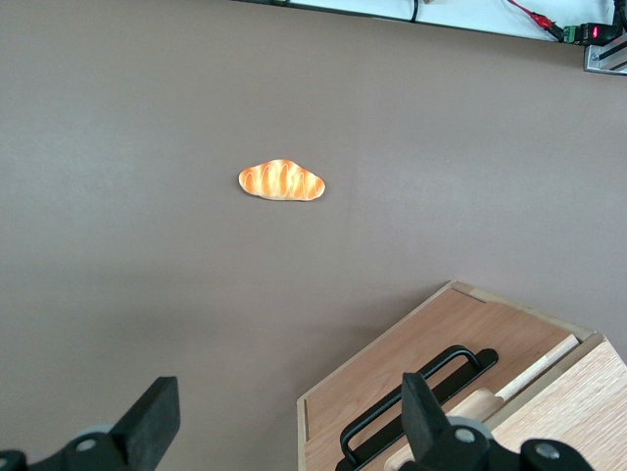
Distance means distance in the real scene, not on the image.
The segment joining the spot at x=80, y=45 and the spot at x=281, y=49 has a length of 31 cm.
The distance from the camera to the spot at x=560, y=113 comes out to 65 cm.
From the lens, the spot at x=43, y=439 is about 62 cm away.
A straight line from the spot at x=560, y=113 to the spot at x=43, y=439 would be 102 cm long.
From the spot at x=163, y=109 to the spot at x=210, y=370 it is 43 cm.
By my estimate, the spot at x=163, y=109 is 60 cm from the camera.
The camera is separated from the spot at x=210, y=370 by 63 cm.
